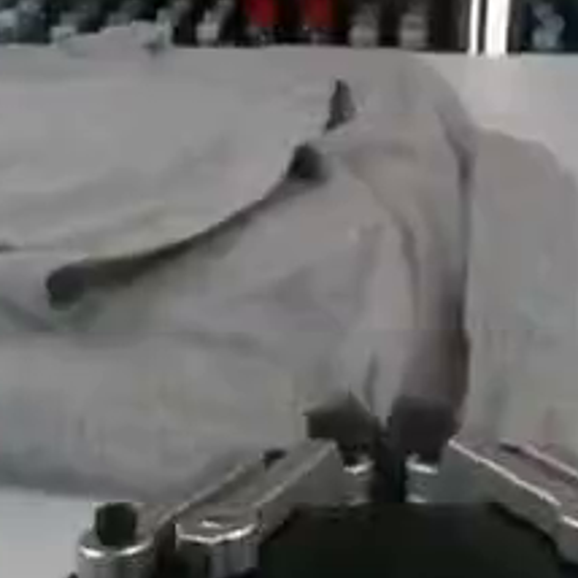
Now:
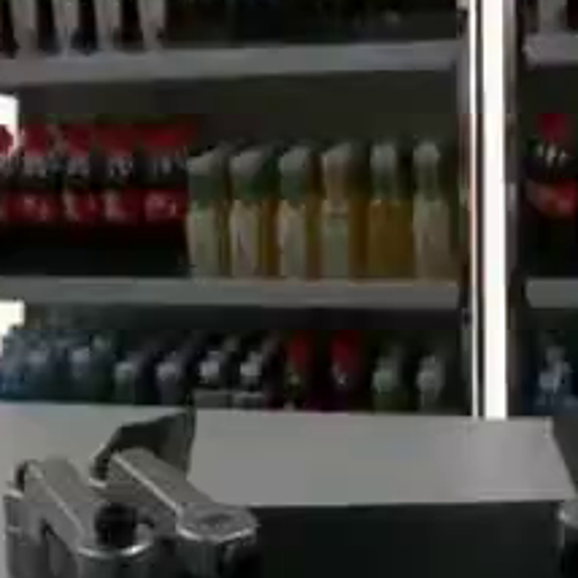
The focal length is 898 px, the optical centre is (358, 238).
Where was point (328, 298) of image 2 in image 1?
out of view
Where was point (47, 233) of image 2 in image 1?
out of view
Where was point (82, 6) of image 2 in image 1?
out of view
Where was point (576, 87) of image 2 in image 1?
out of view
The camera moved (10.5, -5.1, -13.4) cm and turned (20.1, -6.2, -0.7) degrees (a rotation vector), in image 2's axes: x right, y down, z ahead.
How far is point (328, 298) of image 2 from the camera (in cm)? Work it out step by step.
Match in image 1: out of view, so can't triangulate
Estimated depth ≈ 137.1 cm
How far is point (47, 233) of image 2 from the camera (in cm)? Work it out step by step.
Match in image 1: out of view, so can't triangulate
Estimated depth ≈ 148.7 cm
